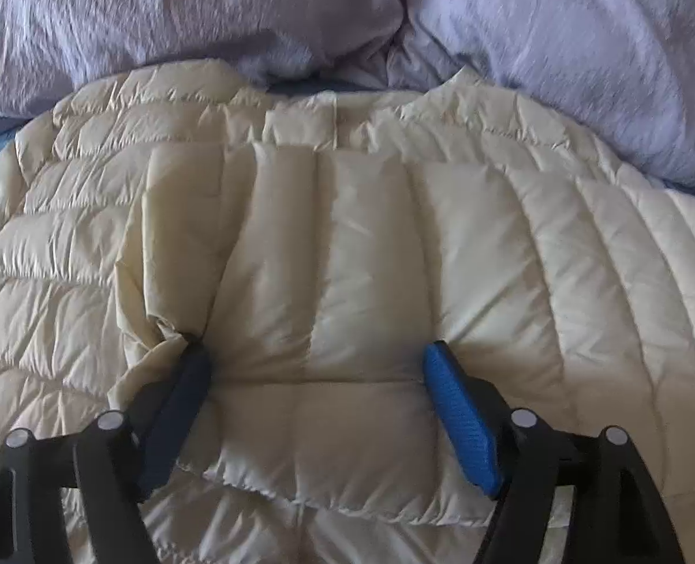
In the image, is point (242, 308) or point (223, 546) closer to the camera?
point (223, 546)

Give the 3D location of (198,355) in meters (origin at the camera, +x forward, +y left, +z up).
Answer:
(0.093, 0.042, -0.021)

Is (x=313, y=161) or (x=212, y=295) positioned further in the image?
(x=313, y=161)

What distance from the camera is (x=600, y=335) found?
0.114 meters

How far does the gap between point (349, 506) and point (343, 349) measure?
0.159 feet

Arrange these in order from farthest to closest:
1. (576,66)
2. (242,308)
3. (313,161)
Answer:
(576,66) → (313,161) → (242,308)

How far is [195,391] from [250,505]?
1.45 inches

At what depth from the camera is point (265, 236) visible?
113 mm

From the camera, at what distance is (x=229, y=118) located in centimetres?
17.7

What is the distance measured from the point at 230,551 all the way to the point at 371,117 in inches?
8.25

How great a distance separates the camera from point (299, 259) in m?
0.114

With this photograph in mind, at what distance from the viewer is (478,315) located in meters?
0.120

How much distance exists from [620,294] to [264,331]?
0.148 meters

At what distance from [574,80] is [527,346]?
217 mm

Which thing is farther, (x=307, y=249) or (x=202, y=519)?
(x=307, y=249)

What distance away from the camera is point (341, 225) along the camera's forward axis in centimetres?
12.2

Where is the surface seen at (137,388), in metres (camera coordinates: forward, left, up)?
(0.076, 0.053, -0.028)

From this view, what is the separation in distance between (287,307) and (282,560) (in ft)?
0.253

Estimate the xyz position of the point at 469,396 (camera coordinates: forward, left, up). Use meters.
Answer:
(0.084, -0.031, -0.029)

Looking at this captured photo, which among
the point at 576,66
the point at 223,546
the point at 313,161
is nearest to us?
the point at 223,546

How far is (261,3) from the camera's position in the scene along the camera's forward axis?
18.7 cm

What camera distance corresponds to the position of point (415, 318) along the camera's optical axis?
0.380 ft

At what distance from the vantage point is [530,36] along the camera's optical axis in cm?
18.3
